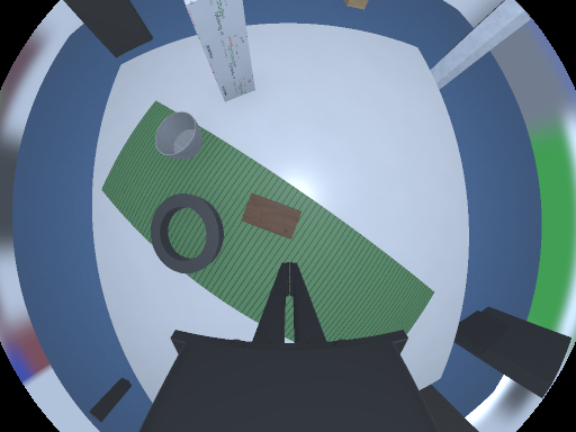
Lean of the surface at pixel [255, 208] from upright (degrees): 89
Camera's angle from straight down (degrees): 3
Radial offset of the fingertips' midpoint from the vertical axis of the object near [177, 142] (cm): 21.4
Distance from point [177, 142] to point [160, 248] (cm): 16.5
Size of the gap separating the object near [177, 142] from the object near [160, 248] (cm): 5.1
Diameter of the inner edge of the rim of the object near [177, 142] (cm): 6.4
